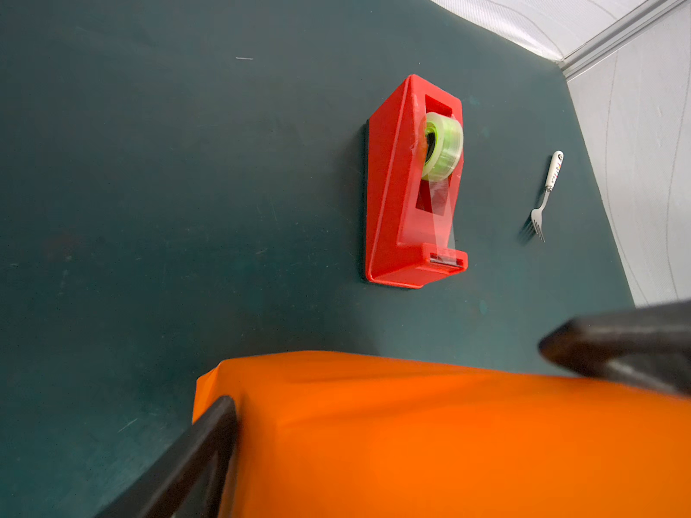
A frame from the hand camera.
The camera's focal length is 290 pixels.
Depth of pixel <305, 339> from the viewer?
It's roughly 215 mm from the lens.
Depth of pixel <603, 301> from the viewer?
It's roughly 439 mm from the lens.
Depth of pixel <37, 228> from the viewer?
It's roughly 156 mm from the lens.
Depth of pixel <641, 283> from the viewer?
It's roughly 505 mm from the lens.
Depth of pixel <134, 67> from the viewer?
It's roughly 193 mm from the lens.
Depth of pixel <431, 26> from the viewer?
It's roughly 364 mm from the lens.
